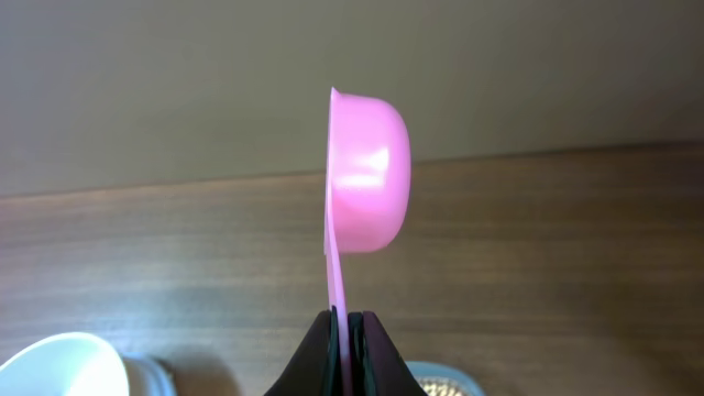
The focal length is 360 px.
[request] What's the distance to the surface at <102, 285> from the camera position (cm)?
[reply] 49.7 cm
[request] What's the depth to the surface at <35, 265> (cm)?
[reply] 52.8 cm
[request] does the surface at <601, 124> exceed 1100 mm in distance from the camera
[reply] nope
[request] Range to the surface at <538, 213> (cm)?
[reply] 47.3 cm
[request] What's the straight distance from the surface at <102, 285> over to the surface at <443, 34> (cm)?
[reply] 54.6 cm
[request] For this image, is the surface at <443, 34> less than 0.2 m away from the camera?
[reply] nope
